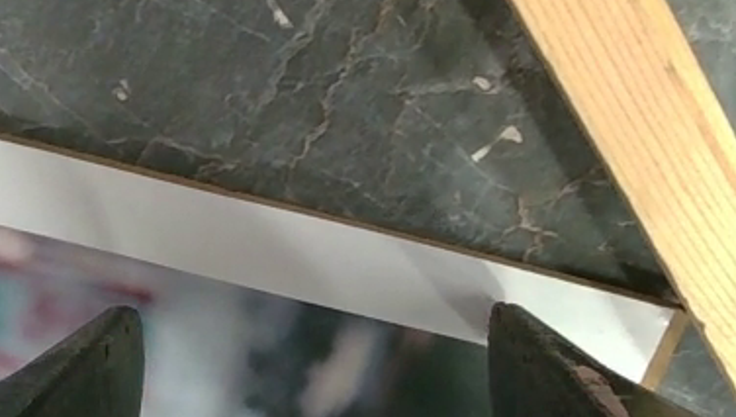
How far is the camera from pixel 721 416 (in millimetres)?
168

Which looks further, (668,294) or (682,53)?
(668,294)

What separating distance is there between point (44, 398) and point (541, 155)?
0.089 meters

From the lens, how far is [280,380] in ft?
0.523

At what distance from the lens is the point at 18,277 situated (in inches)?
5.98

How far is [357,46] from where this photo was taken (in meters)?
0.139

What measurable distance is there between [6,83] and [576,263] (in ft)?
0.344

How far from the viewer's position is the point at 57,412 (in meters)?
0.098

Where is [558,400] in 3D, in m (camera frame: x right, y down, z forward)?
(0.023, 0.024, 0.106)

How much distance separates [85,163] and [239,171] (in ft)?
0.087

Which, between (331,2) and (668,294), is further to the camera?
(668,294)

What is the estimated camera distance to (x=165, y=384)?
0.526ft

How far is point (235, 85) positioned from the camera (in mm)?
142

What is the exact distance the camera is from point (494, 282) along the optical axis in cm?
15.2

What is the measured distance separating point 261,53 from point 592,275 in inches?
2.79

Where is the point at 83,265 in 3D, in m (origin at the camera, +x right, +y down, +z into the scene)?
(-0.052, 0.010, 0.150)

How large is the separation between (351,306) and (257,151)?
3.2 centimetres

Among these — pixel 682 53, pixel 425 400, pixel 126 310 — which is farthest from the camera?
pixel 425 400

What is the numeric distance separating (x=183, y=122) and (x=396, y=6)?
4.1 centimetres

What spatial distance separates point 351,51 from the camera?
140 mm

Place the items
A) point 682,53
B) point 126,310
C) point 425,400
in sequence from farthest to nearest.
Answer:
point 425,400 → point 126,310 → point 682,53

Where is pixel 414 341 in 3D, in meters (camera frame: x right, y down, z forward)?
(0.008, 0.024, 0.156)
